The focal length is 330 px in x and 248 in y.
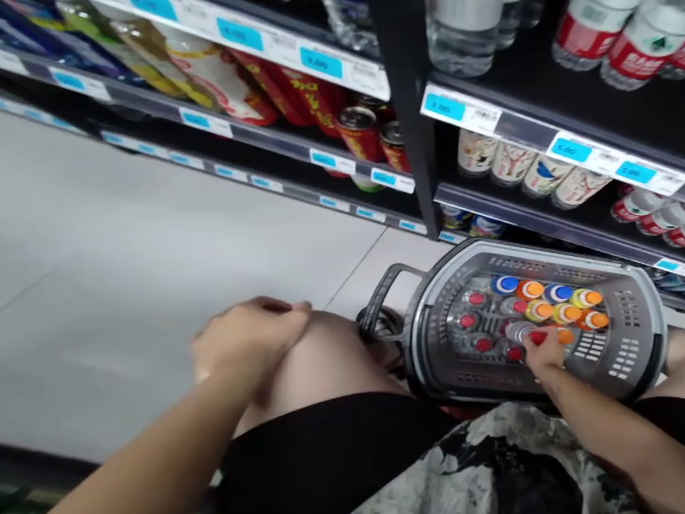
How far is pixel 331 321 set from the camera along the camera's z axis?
0.541m

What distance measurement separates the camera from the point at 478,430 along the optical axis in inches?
15.85

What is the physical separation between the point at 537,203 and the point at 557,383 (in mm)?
393

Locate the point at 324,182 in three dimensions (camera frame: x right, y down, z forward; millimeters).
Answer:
(-51, -259, 994)

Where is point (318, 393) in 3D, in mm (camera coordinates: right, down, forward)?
(-17, 198, 464)

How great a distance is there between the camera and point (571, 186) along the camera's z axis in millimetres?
415

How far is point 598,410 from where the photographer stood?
34.0 cm

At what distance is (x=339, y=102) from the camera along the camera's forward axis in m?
0.532

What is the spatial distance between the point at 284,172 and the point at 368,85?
2.344 feet

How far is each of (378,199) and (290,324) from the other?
0.573 m

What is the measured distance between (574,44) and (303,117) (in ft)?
1.521

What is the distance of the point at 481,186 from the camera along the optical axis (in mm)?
572

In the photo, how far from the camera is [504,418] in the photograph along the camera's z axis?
413 millimetres

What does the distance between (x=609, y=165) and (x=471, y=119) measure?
0.528 ft

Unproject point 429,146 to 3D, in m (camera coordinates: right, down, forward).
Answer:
(0.094, -0.196, 0.439)

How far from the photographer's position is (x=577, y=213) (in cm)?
50.5

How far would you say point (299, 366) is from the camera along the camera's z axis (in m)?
0.473

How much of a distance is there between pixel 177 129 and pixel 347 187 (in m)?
0.435
